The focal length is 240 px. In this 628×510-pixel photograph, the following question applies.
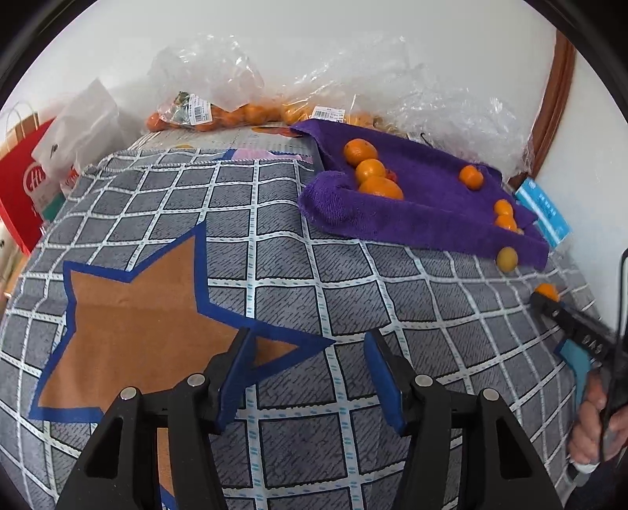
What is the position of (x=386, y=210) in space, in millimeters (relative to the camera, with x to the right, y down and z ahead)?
(56, -46, 167)

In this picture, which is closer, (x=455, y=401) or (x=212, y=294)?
(x=455, y=401)

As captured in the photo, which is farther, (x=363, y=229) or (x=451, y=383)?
(x=363, y=229)

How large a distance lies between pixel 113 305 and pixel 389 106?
18.95 inches

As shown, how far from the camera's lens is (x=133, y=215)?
0.17 meters

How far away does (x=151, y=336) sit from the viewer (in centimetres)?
10.7

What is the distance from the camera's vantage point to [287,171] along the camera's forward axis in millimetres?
225

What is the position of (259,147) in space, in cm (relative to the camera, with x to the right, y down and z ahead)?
(-6.5, -15.9, 27.4)

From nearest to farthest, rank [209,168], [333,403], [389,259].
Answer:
[333,403] → [389,259] → [209,168]

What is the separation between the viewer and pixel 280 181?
0.694 ft

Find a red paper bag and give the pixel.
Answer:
(20,188)

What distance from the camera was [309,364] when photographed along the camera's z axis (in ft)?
0.37

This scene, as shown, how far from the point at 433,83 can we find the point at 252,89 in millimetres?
325

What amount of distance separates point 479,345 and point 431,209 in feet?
0.36

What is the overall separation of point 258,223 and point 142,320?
0.10 metres

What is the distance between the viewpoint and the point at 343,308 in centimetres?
14.1

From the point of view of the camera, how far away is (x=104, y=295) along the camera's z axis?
0.11 m

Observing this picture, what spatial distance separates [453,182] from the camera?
312 mm
